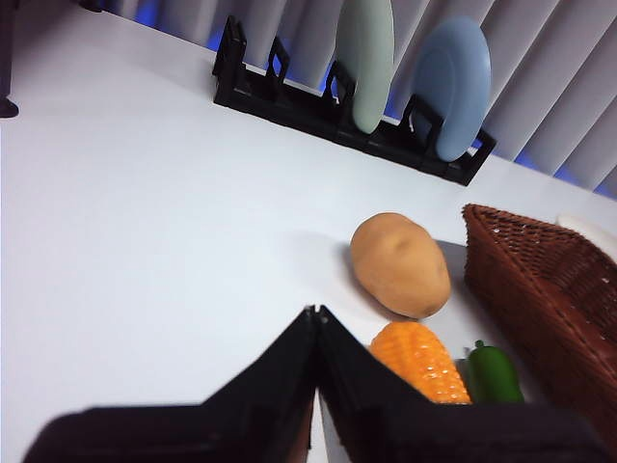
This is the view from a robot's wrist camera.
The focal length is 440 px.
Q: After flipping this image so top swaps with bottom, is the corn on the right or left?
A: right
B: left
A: A: right
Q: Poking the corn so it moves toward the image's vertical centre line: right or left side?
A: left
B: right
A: B: right
